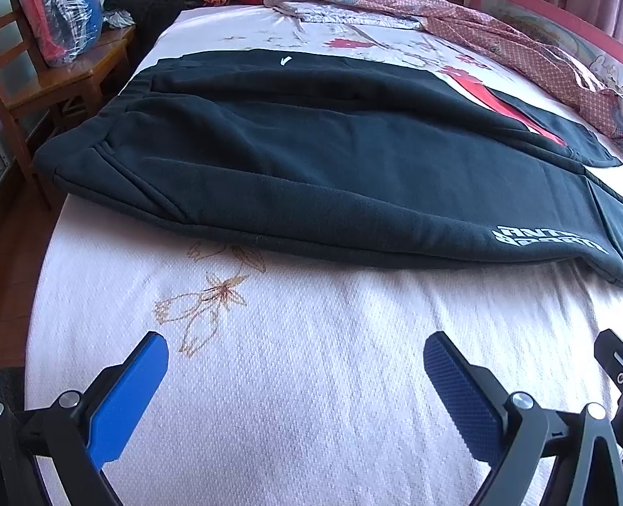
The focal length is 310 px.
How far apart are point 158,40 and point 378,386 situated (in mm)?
804

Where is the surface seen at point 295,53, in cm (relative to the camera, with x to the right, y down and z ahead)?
(-2.1, -29.8, 39.5)

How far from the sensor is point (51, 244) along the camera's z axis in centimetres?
16.4

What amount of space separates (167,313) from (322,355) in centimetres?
8.3

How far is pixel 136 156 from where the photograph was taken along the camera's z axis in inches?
7.77

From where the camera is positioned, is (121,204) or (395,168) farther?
(395,168)

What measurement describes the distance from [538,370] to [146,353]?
210mm

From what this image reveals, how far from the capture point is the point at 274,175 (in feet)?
0.656

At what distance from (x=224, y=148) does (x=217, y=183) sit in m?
0.048

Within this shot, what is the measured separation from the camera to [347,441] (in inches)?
4.71

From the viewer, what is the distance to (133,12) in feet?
2.913

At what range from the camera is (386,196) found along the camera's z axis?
0.211 meters

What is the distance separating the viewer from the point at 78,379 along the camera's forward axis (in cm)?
11.7

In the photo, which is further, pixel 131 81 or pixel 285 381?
pixel 131 81

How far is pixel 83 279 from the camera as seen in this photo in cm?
15.3

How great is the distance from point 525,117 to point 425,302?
416 mm

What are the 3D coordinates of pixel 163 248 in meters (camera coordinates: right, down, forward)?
(-0.090, -0.002, 0.174)

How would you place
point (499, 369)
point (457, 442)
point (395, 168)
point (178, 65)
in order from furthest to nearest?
1. point (178, 65)
2. point (395, 168)
3. point (499, 369)
4. point (457, 442)

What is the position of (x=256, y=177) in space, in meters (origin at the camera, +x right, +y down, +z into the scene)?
(-0.032, -0.045, 0.178)

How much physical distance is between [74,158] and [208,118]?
0.369 feet

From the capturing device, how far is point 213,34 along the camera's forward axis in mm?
552

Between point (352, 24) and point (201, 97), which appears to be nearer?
point (201, 97)

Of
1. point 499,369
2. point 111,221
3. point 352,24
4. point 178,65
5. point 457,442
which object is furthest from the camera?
point 352,24
